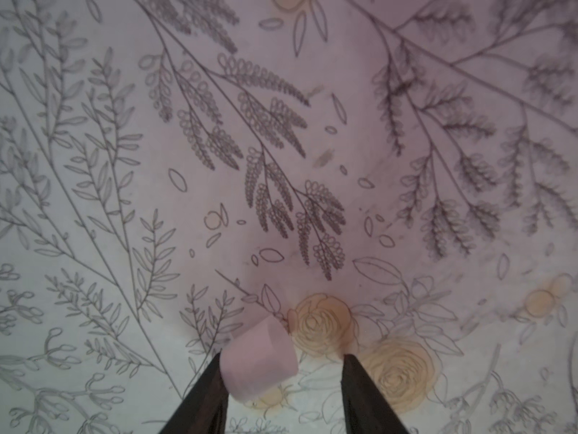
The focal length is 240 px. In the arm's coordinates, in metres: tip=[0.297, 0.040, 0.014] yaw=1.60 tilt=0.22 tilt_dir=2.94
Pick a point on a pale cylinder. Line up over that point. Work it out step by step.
Pale cylinder: pixel (260, 360)
Going straight down, the gripper lands at: (291, 353)
Error right in the image ~ -0.011 m
Error up in the image ~ 0.011 m (measured in the arm's xy plane; from this camera angle, the point appears below the landing spot)
Image right, in the arm's axes = (cos(yaw), sin(yaw)) = (cos(1.60), sin(1.60)) = (-0.029, 1.000)
Image up, in the arm's axes = (-sin(yaw), cos(yaw)) = (-1.000, -0.029)
Move = error right * image right + error up * image up = -0.011 * (-0.029, 1.000) + 0.011 * (-1.000, -0.029) = (-0.011, -0.011) m
New position = tip + move = (0.297, 0.040) + (-0.011, -0.011) = (0.286, 0.029) m
Length of the move = sqrt((-0.011)**2 + (-0.011)**2) = 0.016 m
Lined up before moving (within 0.02 m)? 0.016 < 0.02, so yes
